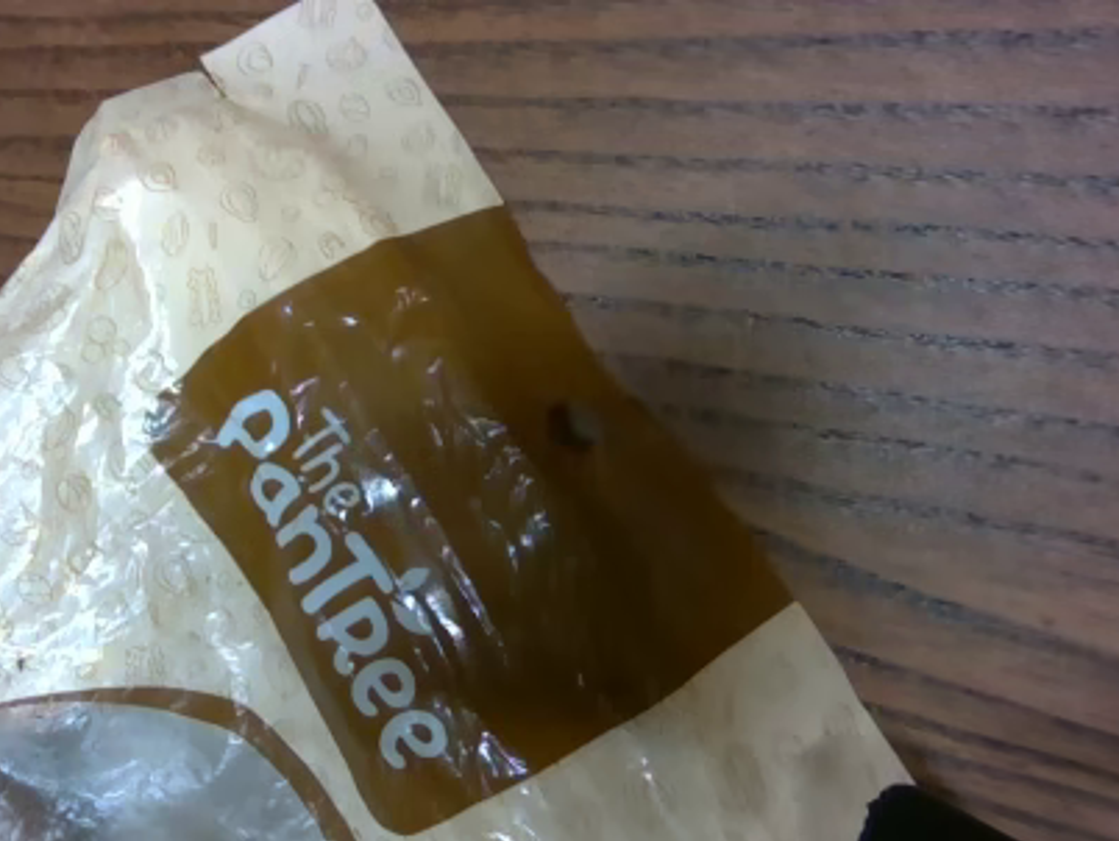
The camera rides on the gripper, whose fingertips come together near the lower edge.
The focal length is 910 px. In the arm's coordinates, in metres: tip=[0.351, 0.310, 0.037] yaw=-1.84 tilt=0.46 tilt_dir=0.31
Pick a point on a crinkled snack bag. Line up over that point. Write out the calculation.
Crinkled snack bag: pixel (285, 588)
Going straight down, the gripper lands at: (477, 753)
Error right in the picture ≈ -0.028 m
Error up in the picture ≈ 0.021 m
Picture right, in the arm's axes = (cos(yaw), sin(yaw)) = (cos(-1.84), sin(-1.84)) = (-0.266, -0.964)
Picture up, in the arm's axes = (-sin(yaw), cos(yaw)) = (0.964, -0.266)
Move = error right × picture right + error up × picture up = -0.028 × (-0.266, -0.964) + 0.021 × (0.964, -0.266) = (0.028, 0.021) m
New position = tip + move = (0.351, 0.310) + (0.028, 0.021) = (0.379, 0.331) m
Distance to move = √(0.028² + 0.021²) = 0.035 m
Lined up before the move (within 0.02 m)? 0.035 ≥ 0.02, so no
